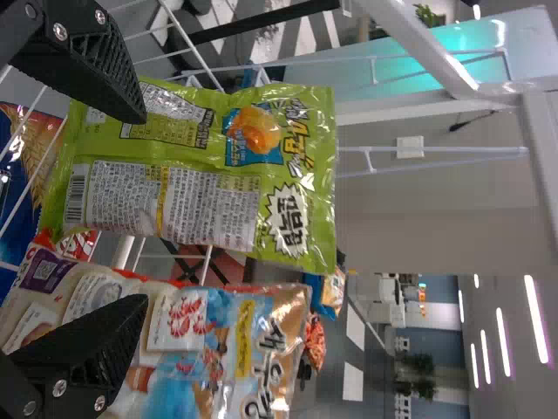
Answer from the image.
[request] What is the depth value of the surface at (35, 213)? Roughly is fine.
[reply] around 27 centimetres
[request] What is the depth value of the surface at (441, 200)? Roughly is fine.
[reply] around 144 centimetres
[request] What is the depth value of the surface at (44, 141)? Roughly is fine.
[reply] around 28 centimetres
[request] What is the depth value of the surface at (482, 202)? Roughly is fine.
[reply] around 138 centimetres
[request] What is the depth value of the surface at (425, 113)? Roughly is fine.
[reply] around 28 centimetres
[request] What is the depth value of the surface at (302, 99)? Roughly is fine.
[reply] around 29 centimetres
